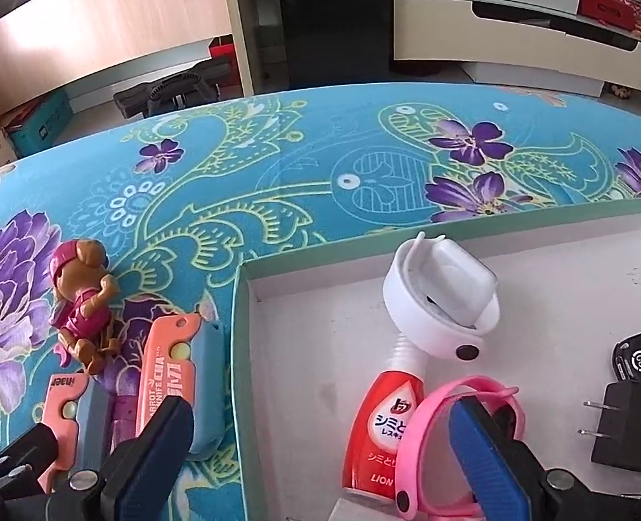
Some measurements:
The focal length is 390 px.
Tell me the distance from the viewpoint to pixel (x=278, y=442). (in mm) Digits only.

154

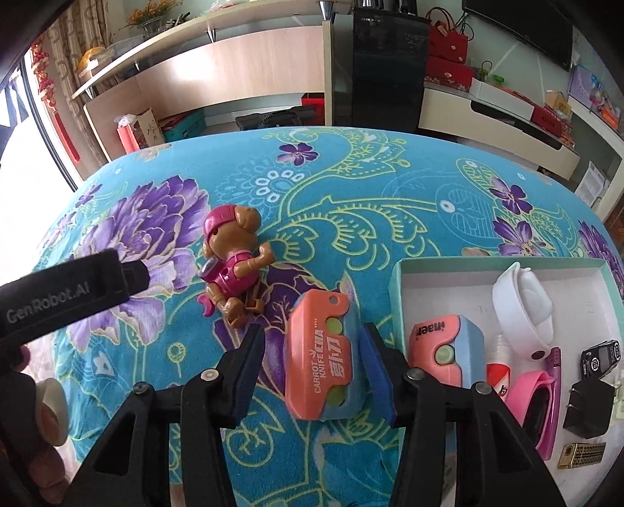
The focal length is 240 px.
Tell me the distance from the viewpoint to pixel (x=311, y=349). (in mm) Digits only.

112

